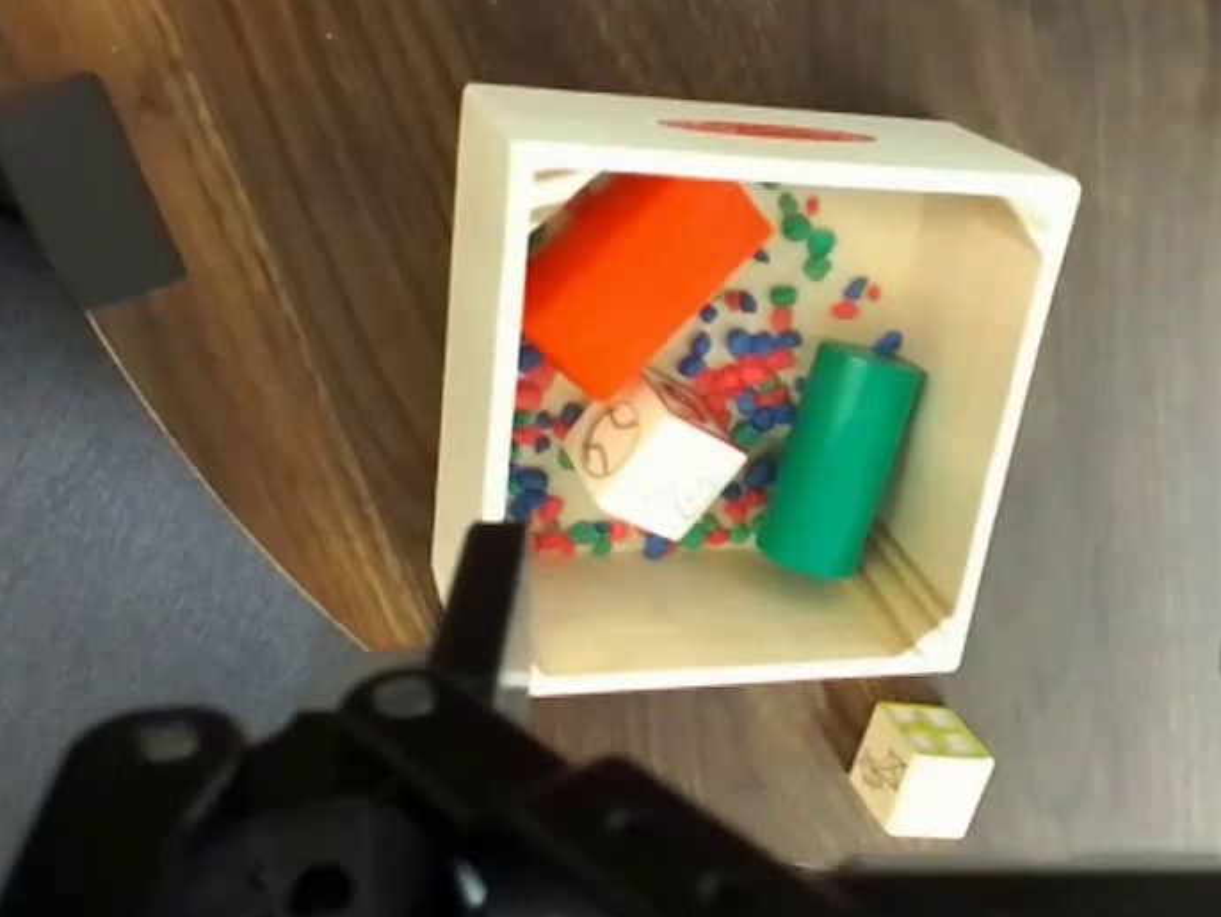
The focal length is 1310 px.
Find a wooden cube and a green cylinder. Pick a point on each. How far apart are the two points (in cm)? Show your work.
Wooden cube: pixel (664, 462), depth ≈ 33.0 cm
Green cylinder: pixel (844, 462), depth ≈ 35.1 cm
Offset across the image ≈ 4.9 cm
Depth offset = 35.1 - 33.0 = 2.1 cm
Straight-line distance = √(offset across the image² + depth offset²) = √(4.9² + 2.1²) = 5.3 cm
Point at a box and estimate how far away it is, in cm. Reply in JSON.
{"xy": [990, 408], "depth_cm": 32.8}
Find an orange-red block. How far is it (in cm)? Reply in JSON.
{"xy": [645, 275], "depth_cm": 30.5}
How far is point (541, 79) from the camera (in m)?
0.314
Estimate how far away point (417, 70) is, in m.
0.305
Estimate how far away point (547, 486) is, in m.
0.357
